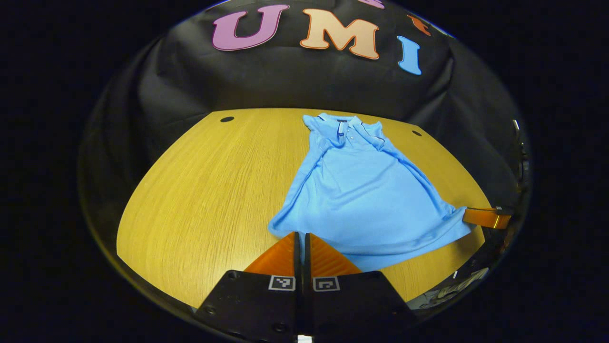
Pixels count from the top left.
Operator: Please identify which of pixel (300, 275) and pixel (316, 108) is nearest the camera.
Robot: pixel (300, 275)
Operator: Please identify which of pixel (246, 272) and pixel (398, 228) is nearest the camera.
Robot: pixel (246, 272)
Operator: Please identify which of pixel (208, 234) and pixel (367, 193) is nearest the camera.
Robot: pixel (208, 234)
Operator: What's the depth to pixel (205, 257)? Round it.
Robot: 6 in
Operator: Using depth, how far is pixel (316, 108) from pixel (246, 272)? Round it.
Robot: 27 in
Operator: Measure the straight-line distance from pixel (367, 193) to pixel (300, 275). Round it.
Robot: 9 in
